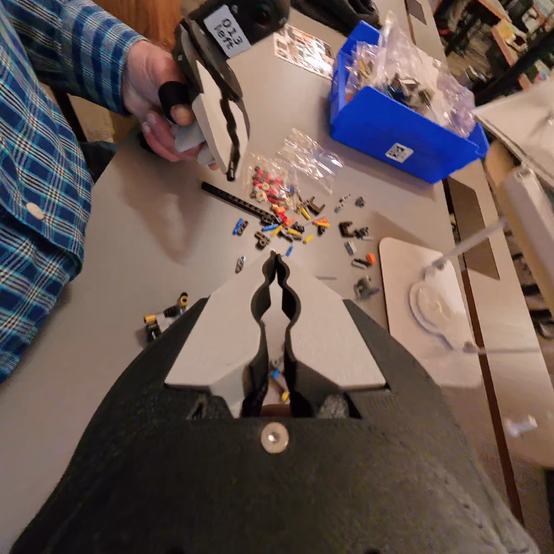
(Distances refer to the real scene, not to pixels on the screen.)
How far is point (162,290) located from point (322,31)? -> 77.9 cm.
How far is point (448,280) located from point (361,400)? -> 44.3 cm.
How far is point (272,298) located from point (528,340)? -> 50.4 cm.
